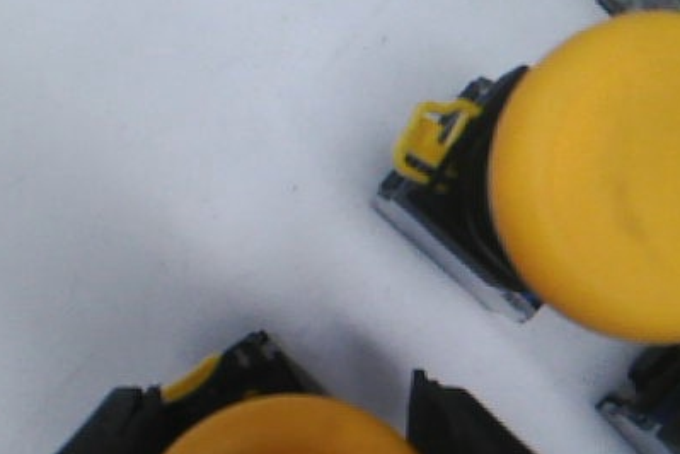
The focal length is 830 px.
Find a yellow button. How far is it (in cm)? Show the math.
Pixel: (658, 152)
Edges: (656, 12), (656, 342)
Apparent span = 342 − 12 = 330 px
Actual span ≈ 3.8 cm
Distance = focal length × actual span / apparent span = 830 × 3.8 / 330 = 9.6 cm
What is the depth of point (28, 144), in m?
0.164
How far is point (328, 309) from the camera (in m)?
0.168
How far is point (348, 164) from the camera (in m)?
0.168
